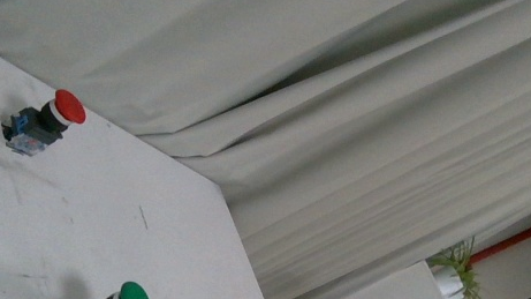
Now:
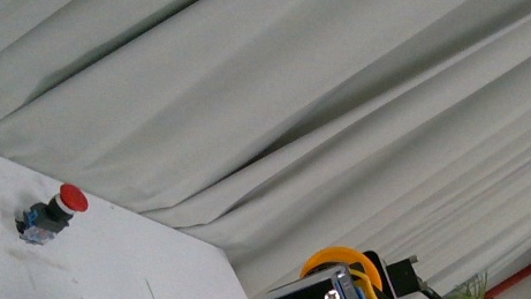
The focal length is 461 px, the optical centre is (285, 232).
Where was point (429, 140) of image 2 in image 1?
[448, 95]
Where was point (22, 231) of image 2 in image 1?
[9, 138]
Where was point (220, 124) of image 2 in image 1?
[237, 45]
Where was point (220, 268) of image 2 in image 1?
[215, 205]
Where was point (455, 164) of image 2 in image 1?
[469, 125]
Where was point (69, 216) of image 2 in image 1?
[64, 127]
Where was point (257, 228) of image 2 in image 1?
[257, 167]
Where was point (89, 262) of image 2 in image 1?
[80, 182]
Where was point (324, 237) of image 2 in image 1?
[324, 185]
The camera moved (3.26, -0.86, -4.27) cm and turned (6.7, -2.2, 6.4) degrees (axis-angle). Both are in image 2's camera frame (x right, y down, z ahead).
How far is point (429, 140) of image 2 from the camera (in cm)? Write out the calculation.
Match in image 1: (448, 95)
Lens distortion: small
Corrected for the turn = (448, 95) rotated by (-6.7, 2.2, -6.4) degrees = (450, 133)
Parallax in x = 450 - 429 = 21 px
Pixels from centre = 450 - 285 = 165 px
Depth = (focal length * move right - pixels from centre * move ahead) / parallax = (461 * 3.26 - 165 * (-4.27)) / 21 = (1502.86 - (-704.55)) / 21 = 2207.41 / 21 = 105.1 cm
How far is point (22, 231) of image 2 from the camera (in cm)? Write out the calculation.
Match in image 1: (9, 138)
Lens distortion: small
Corrected for the turn = (9, 138) rotated by (-6.7, 2.2, -6.4) degrees = (30, 224)
Parallax in x = 30 - 22 = 8 px, too small to triangulate
Depth by eye ≈ 52.6 cm
